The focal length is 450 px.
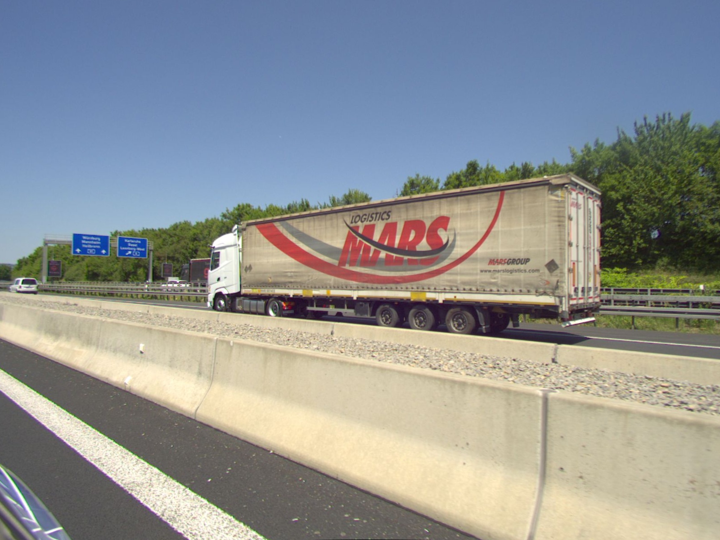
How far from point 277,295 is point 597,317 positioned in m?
11.5

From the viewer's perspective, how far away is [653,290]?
9.08m

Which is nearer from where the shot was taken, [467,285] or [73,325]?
[73,325]

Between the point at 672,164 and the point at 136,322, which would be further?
the point at 672,164

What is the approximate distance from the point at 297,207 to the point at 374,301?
2292 inches

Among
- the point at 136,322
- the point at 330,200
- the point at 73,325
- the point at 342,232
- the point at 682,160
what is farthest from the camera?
the point at 330,200

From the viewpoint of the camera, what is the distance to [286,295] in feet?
57.1

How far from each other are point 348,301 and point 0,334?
362 inches

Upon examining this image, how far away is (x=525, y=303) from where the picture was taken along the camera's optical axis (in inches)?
437

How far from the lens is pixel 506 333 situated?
11.2m

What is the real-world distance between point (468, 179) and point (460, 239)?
133 feet

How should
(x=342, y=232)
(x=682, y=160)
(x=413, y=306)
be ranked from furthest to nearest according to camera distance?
(x=682, y=160) → (x=342, y=232) → (x=413, y=306)

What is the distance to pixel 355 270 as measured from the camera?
48.6ft

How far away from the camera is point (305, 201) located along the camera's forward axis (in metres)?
70.4

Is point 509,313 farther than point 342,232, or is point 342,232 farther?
point 342,232

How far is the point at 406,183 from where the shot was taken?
2157 inches

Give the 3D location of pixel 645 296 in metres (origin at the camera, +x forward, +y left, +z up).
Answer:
(9.17, -5.93, -0.53)

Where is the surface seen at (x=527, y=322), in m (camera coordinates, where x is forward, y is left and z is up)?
(11.02, -4.16, -1.26)

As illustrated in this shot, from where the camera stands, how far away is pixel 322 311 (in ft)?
53.7

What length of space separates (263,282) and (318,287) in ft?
10.9

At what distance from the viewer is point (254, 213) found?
65.8 metres

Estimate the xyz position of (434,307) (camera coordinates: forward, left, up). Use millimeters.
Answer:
(13408, -2229, -1091)

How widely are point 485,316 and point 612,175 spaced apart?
36.5 metres
